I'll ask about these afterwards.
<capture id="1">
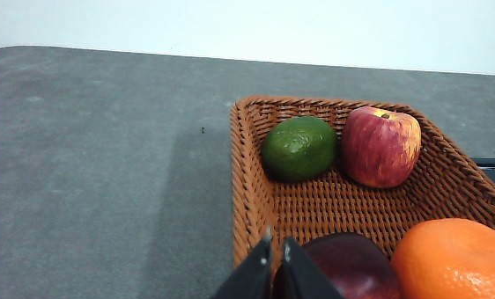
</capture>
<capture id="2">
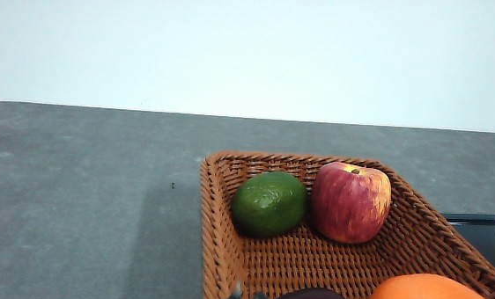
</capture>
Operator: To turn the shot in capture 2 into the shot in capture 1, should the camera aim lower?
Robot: yes
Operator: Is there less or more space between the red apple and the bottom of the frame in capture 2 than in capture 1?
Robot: less
